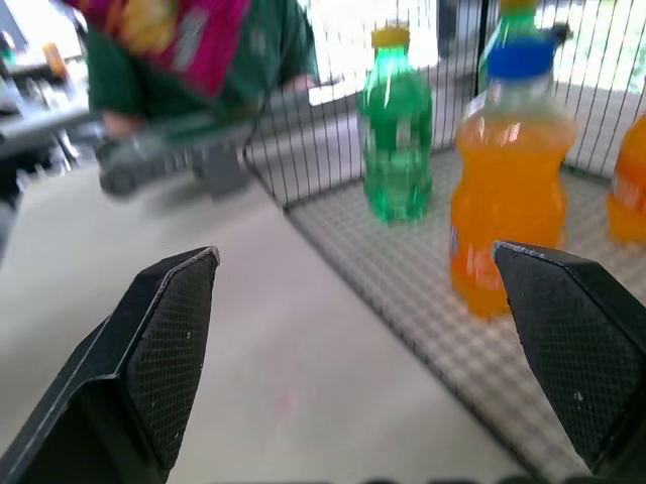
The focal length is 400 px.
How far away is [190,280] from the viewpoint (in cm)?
8.2

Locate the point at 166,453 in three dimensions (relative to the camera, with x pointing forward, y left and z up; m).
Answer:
(0.068, 0.026, -0.036)

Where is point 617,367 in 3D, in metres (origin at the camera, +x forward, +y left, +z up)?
(0.061, -0.047, -0.020)

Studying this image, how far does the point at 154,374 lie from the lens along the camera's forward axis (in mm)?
64

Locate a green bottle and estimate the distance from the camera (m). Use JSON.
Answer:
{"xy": [397, 127], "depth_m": 0.338}

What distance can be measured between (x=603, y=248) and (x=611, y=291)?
11.19 inches

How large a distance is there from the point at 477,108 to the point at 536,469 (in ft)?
0.612

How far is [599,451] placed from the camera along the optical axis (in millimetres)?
66

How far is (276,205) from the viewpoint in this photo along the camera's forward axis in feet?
1.462

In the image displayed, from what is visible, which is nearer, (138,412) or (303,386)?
(138,412)

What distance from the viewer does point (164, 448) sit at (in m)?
0.067

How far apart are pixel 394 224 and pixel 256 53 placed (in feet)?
2.225

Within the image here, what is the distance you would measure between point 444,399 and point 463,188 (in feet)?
0.408

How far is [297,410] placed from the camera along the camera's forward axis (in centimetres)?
23.3

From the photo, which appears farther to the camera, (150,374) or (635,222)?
(635,222)

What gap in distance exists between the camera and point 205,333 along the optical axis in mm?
90

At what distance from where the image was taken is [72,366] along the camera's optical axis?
2.30 inches

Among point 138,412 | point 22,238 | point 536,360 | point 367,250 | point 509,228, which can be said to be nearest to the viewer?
point 138,412

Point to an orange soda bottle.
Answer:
[503, 171]
